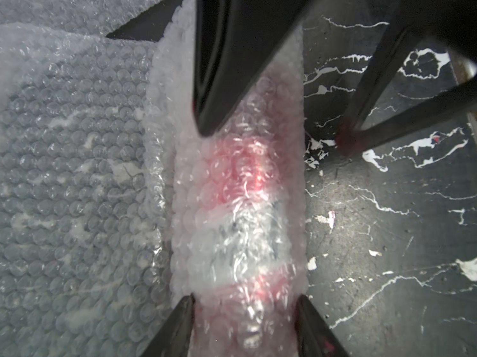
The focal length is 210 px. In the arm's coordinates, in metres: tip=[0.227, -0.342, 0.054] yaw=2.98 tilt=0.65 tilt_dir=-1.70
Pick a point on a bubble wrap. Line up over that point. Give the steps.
Bubble wrap: pixel (60, 298)
Spot straight below the gripper: (246, 307)
Offset right in the image ≈ -0.122 m
Offset up in the image ≈ -0.010 m (as if seen from straight overhead; perspective puts the point's pixel above the landing spot)
Image right, in the arm's axes = (cos(yaw), sin(yaw)) = (cos(2.98), sin(2.98)) = (-0.987, 0.161)
Image up, in the arm's axes = (-sin(yaw), cos(yaw)) = (-0.161, -0.987)
Move = offset right × image right + offset up × image up = -0.122 × (-0.987, 0.161) + (-0.010) × (-0.161, -0.987) = (0.122, -0.010) m
Target = tip + move = (0.227, -0.342) + (0.122, -0.010) = (0.349, -0.352) m
Length of the move = √(0.122² + (-0.010)²) = 0.122 m
Lined up before moving (within 0.02 m)? 0.122 ≥ 0.02, so no
